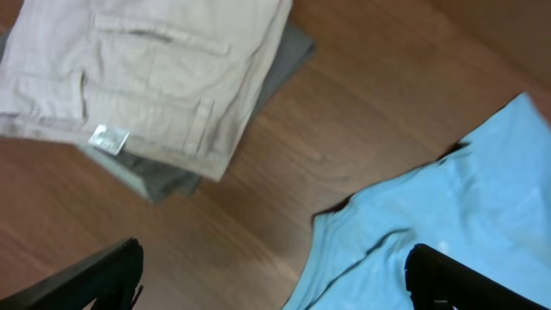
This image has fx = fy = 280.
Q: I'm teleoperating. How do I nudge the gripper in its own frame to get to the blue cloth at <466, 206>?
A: 0.220 metres right, 0.122 metres down, 0.193 metres forward
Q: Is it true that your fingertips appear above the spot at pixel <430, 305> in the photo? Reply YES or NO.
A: YES
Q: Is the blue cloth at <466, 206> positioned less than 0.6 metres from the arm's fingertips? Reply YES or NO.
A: YES
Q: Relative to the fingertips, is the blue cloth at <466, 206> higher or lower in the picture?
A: higher
